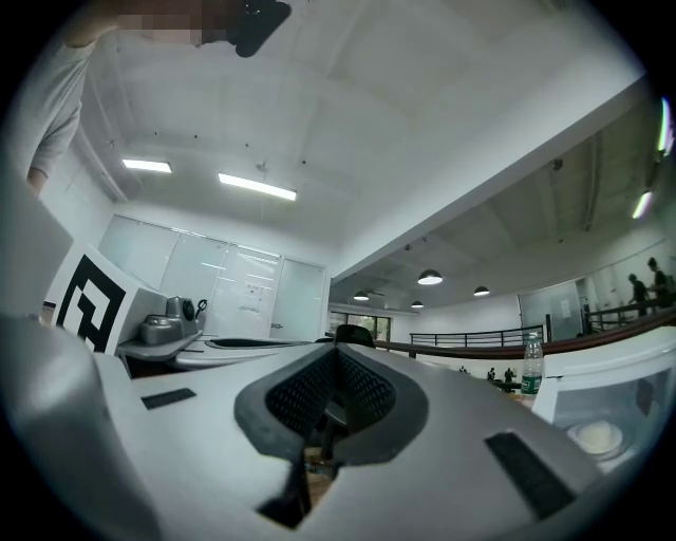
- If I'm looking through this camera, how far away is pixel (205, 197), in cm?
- 292.4 cm.
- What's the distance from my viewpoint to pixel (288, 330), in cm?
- 277.1 cm.
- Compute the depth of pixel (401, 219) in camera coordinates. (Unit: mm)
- 1808 mm.
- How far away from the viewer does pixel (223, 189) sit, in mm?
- 2988 mm.
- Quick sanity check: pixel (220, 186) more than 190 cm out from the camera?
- Yes.
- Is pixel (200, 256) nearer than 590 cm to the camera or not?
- Yes.
